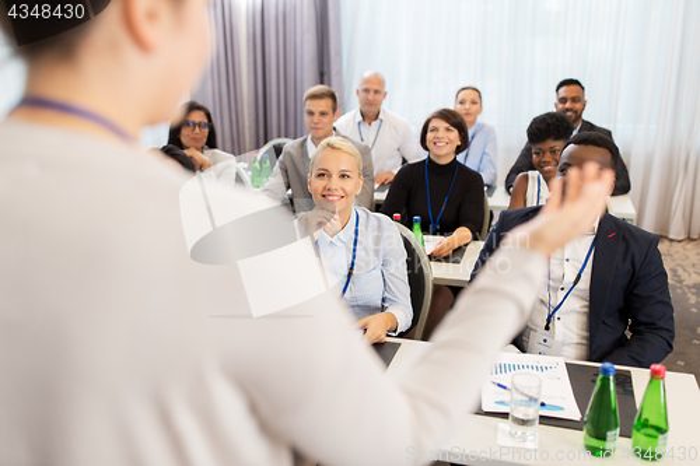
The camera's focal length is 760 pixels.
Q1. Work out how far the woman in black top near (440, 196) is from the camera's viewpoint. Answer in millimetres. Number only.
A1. 3514

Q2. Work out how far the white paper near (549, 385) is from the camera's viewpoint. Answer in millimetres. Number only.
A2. 1822

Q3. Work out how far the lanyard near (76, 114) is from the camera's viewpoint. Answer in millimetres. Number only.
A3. 914

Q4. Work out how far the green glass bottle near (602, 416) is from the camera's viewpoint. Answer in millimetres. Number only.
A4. 1612

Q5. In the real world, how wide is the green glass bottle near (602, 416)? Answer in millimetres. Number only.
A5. 72

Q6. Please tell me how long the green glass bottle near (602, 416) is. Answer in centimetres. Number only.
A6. 19.7

